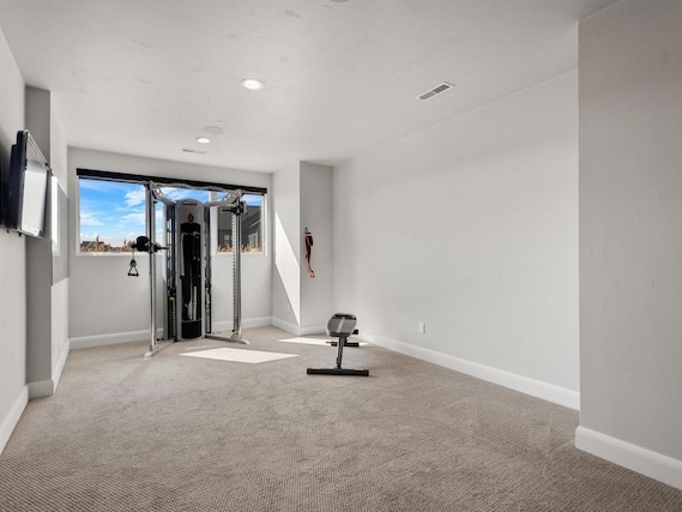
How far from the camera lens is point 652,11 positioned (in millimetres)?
2047

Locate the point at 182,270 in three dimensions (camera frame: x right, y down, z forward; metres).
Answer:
(-2.12, 0.19, 5.18)

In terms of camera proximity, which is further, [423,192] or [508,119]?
[423,192]

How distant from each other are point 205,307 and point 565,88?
187 inches

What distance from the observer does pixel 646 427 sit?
2083mm

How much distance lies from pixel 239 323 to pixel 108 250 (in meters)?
1.95

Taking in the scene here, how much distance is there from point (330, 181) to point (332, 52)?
3.21 metres

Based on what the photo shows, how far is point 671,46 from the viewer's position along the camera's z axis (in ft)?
6.52

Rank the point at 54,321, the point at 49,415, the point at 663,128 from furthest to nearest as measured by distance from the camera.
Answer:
the point at 54,321 > the point at 49,415 > the point at 663,128

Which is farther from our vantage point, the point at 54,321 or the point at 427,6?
the point at 54,321

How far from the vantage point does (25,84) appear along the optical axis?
2.97m

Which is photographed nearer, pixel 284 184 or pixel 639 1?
pixel 639 1

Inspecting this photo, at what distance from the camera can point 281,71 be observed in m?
2.85

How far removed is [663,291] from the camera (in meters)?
2.02

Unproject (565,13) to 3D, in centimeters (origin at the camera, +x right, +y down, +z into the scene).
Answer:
(126, -137, 225)

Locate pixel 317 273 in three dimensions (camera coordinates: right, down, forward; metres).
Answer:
(-0.35, 0.26, 5.68)

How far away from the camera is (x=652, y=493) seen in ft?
6.35

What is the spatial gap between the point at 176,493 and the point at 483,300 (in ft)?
9.38

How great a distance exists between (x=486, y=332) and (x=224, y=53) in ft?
10.2

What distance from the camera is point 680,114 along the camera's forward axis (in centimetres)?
196

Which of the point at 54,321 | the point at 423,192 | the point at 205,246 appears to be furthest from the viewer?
the point at 205,246

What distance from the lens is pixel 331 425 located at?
2662 millimetres

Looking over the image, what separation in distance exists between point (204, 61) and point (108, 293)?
3.56m
